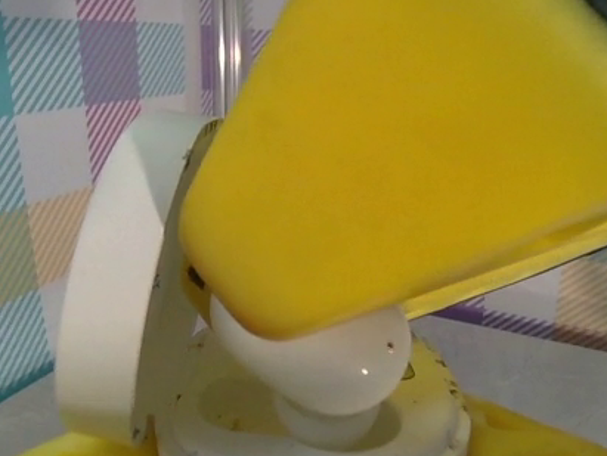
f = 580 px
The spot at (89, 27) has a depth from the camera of 23.8 inches.
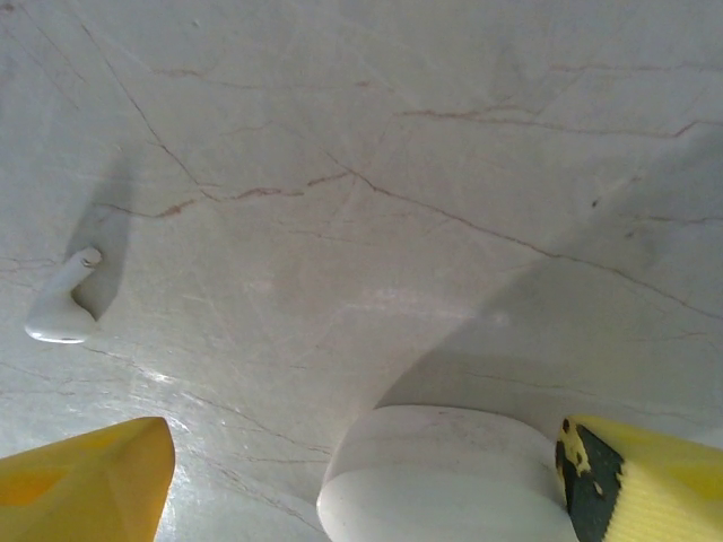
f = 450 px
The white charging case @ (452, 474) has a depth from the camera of 3.7 inches.
